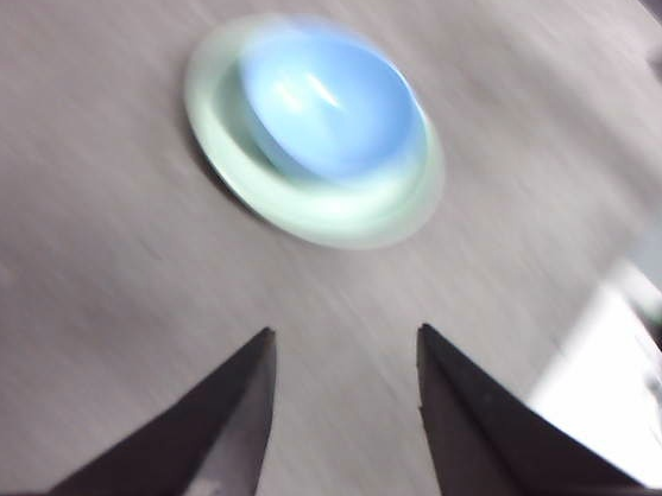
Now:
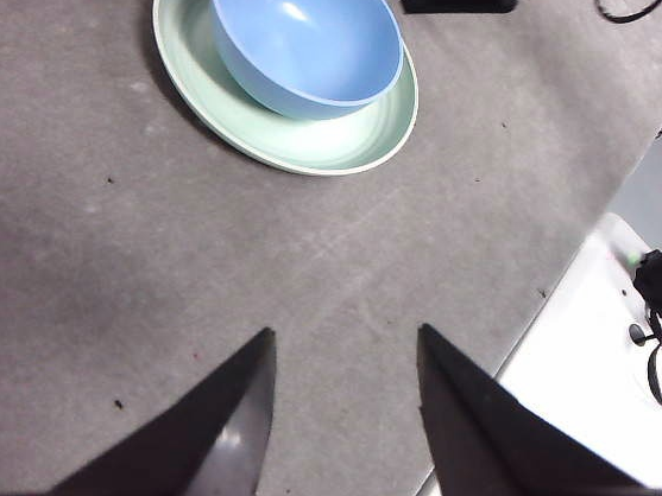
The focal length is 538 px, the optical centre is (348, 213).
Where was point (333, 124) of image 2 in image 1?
[358, 193]
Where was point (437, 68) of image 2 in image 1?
[459, 134]
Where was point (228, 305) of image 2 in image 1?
hidden
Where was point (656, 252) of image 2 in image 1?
out of view
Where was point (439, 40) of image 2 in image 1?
[460, 108]
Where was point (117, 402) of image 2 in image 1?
hidden
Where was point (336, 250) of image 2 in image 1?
[361, 317]
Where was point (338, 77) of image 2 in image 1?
[363, 150]
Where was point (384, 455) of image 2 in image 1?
out of view
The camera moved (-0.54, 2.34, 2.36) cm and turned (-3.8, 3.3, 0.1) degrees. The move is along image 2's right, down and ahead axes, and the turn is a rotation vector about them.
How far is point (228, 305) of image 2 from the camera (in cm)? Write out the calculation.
Same point in image 1: hidden, so can't triangulate
Depth ≈ 31.3 cm
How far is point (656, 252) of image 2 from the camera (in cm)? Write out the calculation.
Same point in image 1: out of view, so can't triangulate
Depth ≈ 51.8 cm
